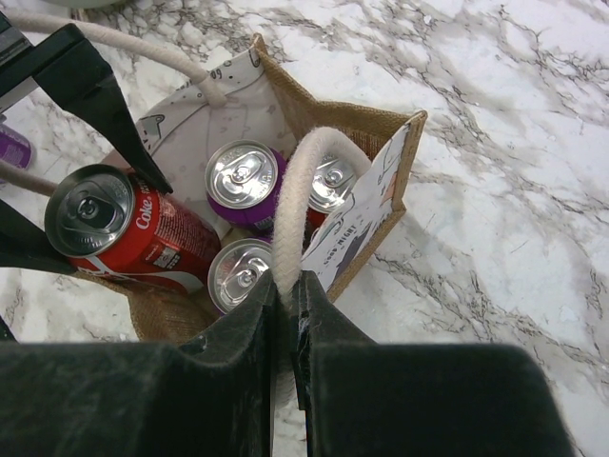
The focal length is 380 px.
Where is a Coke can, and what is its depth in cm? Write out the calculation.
Location: (242, 262)
Endpoints: (212, 300), (261, 239)
Size in the image = √((261 - 212)² + (300 - 239)²) = 78 px
Actual size ≈ 5.1 cm
Distance from the camera = focal length · actual size / size in the image = 380 · 5.1 / 78 = 24.8 cm
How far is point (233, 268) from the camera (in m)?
0.25
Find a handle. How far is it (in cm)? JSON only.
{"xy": [324, 140], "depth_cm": 16.1}
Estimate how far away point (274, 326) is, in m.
0.09
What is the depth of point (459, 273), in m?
0.34
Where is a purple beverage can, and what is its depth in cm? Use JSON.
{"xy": [15, 148], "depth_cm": 40.9}
